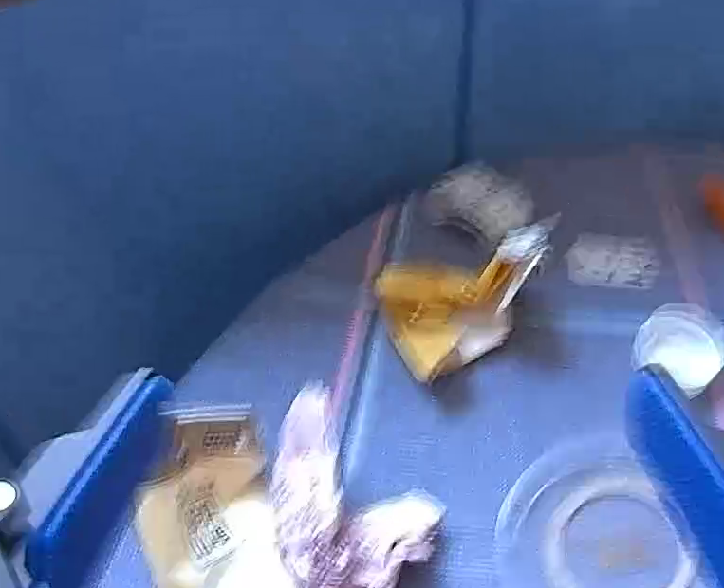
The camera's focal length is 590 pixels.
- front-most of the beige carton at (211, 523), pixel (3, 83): the beige carton at (211, 523)
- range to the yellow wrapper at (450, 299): 24.2 centimeters
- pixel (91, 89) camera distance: 24.1 centimeters
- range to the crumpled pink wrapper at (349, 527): 17.0 centimeters
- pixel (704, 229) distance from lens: 28.9 centimeters
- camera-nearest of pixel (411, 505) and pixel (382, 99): pixel (411, 505)
